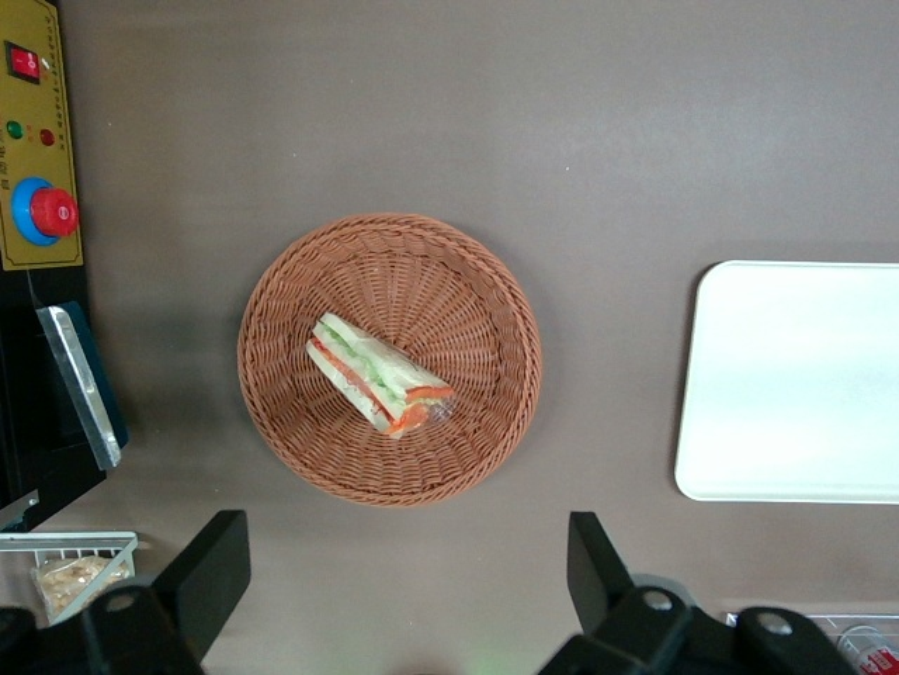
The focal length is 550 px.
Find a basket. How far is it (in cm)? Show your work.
Location: (288, 303)
Edges: (238, 360), (541, 360)
Apparent span = 541 - 238 = 303 px
True span: about 29.1 cm
Depth = focal length * true span / apparent span = 550 * 29.1 / 303 = 52.8 cm
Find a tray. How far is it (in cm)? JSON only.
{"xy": [792, 380], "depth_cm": 57.7}
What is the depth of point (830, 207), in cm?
53.7
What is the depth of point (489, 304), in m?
0.540
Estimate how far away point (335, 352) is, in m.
0.516
